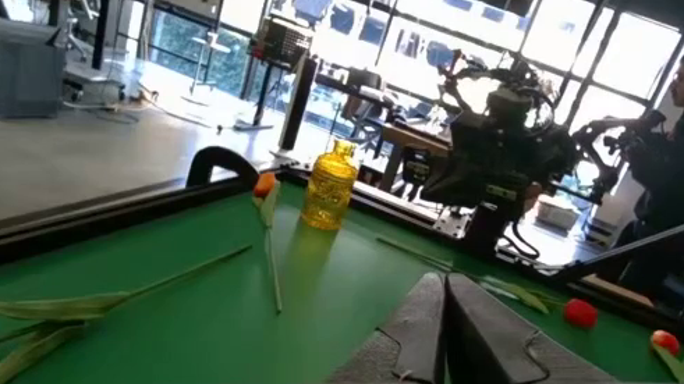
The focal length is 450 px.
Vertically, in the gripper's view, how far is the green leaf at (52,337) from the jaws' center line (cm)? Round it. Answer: 12 centimetres down.
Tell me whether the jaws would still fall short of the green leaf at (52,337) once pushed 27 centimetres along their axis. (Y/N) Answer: N.
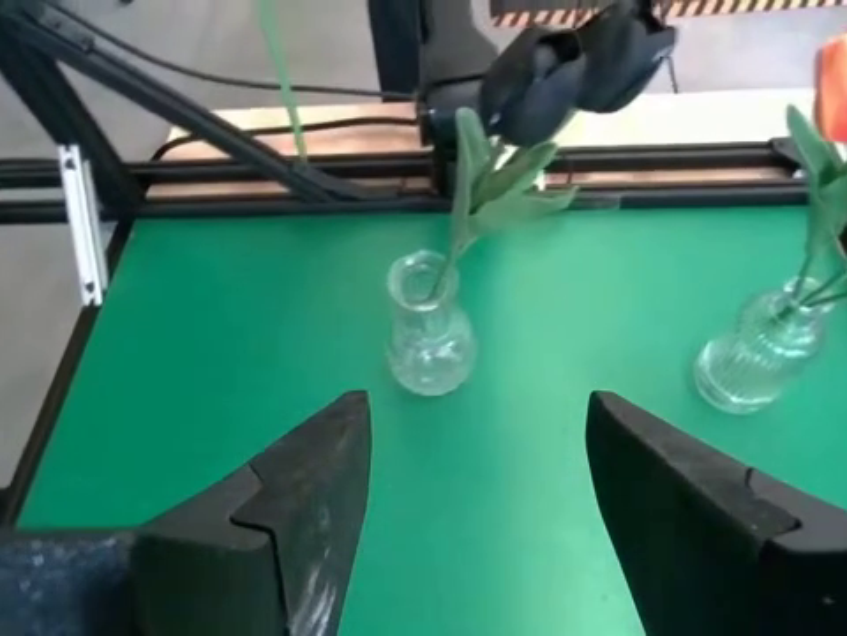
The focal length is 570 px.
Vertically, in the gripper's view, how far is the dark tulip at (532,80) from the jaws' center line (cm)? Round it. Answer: 7 centimetres up.
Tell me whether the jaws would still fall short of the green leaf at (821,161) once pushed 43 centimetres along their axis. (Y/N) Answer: N.
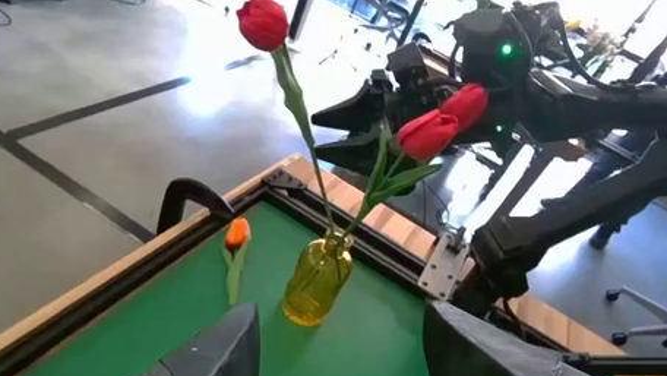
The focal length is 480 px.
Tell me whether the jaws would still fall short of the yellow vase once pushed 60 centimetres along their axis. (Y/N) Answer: N.
